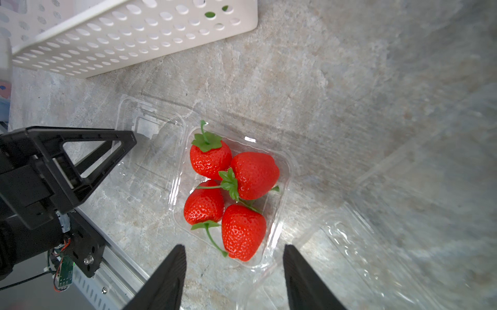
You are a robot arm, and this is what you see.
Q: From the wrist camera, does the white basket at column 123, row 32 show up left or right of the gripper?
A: left
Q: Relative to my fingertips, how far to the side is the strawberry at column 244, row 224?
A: right 0.5 cm
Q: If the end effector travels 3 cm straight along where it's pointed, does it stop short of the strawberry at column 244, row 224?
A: yes
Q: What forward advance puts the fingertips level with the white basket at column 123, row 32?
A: approx. 11.5 cm
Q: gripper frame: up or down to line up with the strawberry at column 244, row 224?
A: down
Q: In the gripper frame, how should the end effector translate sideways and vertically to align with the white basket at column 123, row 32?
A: left 10.0 cm; up 10.9 cm
